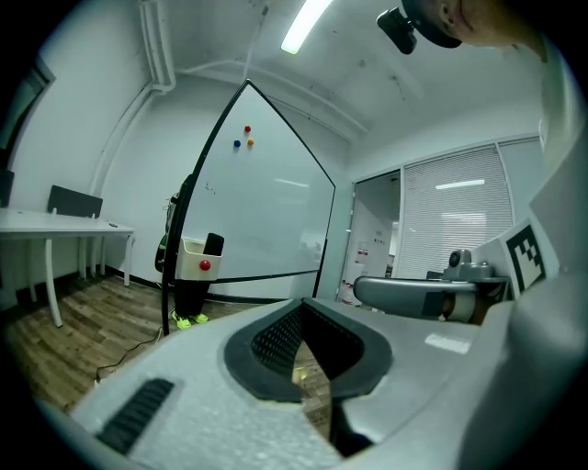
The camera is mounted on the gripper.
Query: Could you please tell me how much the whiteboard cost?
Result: I'm sorry, but the whiteboard's price can't be told from the photo.
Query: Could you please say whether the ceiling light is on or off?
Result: It is on.
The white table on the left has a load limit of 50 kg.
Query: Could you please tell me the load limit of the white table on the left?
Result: The white table on the left has a load limit of 50 kg.
Query: What's the z-distance of the surface at [276, 110] from the camera (centimetres)? Reply in plain English.
Result: The depth is 60.3 cm.
Query: Could you figure out which of the surface at [180, 176] and the point located at [190, 257] is farther away? Reply in plain English.
Result: The surface at [180, 176] is farther.
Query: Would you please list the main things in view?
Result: Whiteboard, magnets, white table, ceiling light, window blinds, black-and-white marker, gripper parts
